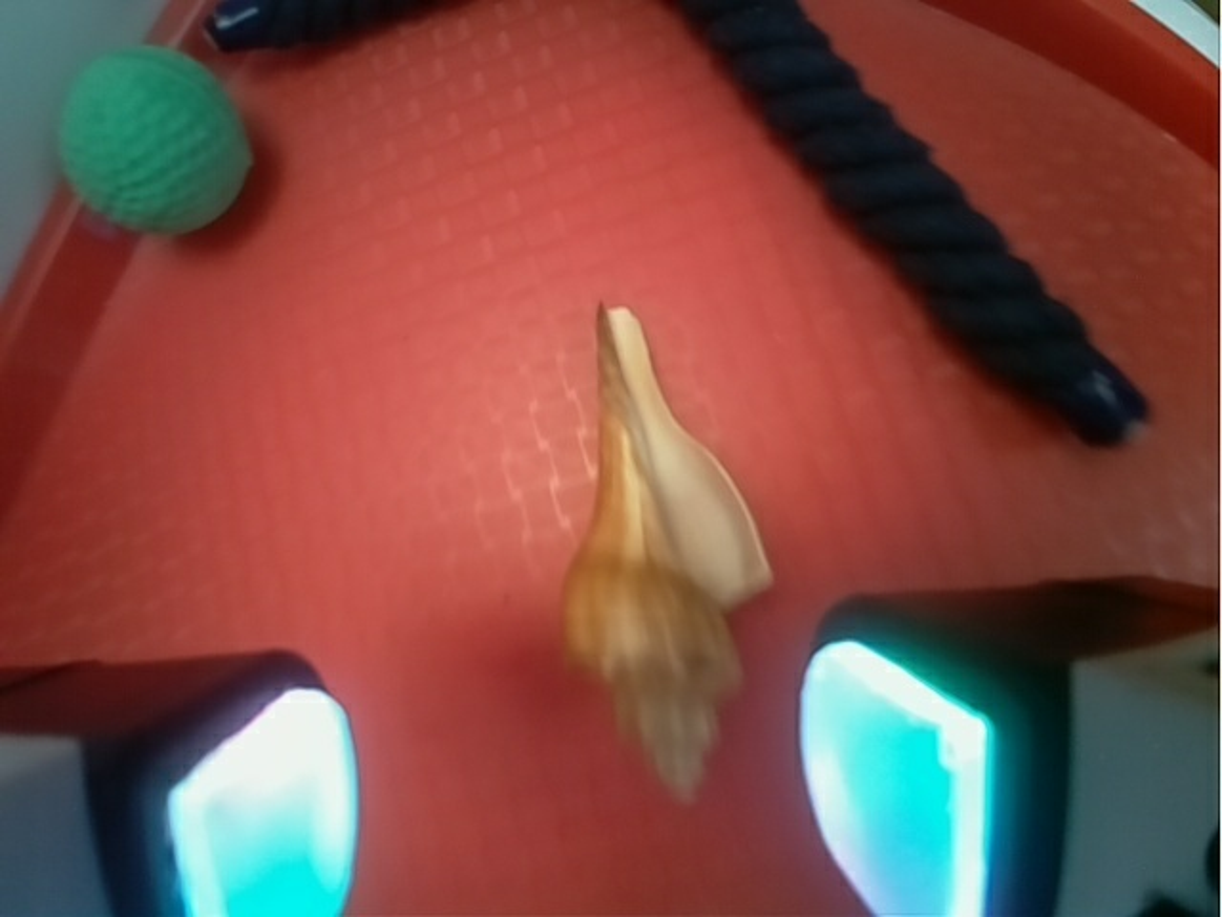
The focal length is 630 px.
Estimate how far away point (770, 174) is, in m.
0.130
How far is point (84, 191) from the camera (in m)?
0.129
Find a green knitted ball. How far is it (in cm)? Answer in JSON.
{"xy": [155, 151], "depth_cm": 12.4}
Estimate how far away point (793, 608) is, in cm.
12.0
